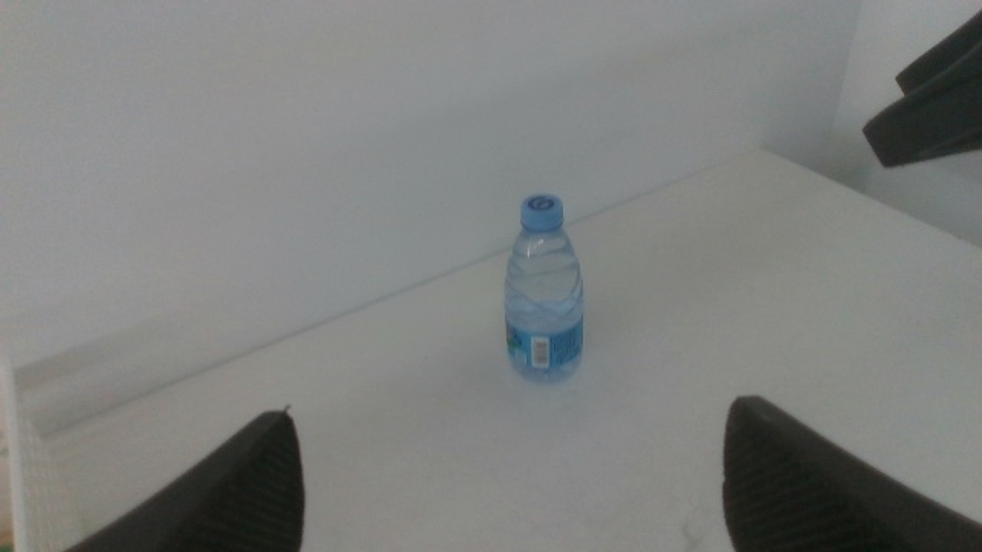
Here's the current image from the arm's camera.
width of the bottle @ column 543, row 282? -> 61 mm
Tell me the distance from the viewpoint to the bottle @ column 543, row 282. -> 530 mm
